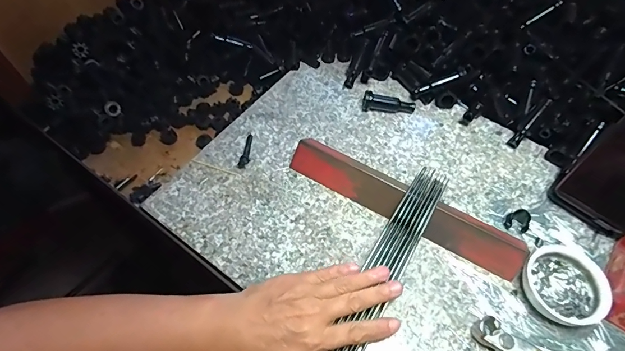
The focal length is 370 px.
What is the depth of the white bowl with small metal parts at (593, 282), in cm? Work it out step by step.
Edge pixels: (521, 287), (611, 287)
True size: about 8.4 cm
Size in pixels = 611 - 521 = 90 px
Distance = focal length * true size / size in pixels = 370 * 8.4 / 90 = 34.5 cm
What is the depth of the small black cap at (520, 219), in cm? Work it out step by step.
Edge pixels: (503, 221), (530, 221)
True size: about 2.8 cm
Size in pixels = 530 - 503 = 27 px
Distance = focal length * true size / size in pixels = 370 * 2.8 / 27 = 38.4 cm
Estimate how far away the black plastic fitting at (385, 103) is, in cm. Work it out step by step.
Edge pixels: (362, 100), (415, 104)
True size: about 6.8 cm
Size in pixels = sqrt((415 - 362)^2 + (104 - 100)^2) = 53 px
Distance = focal length * true size / size in pixels = 370 * 6.8 / 53 = 47.5 cm
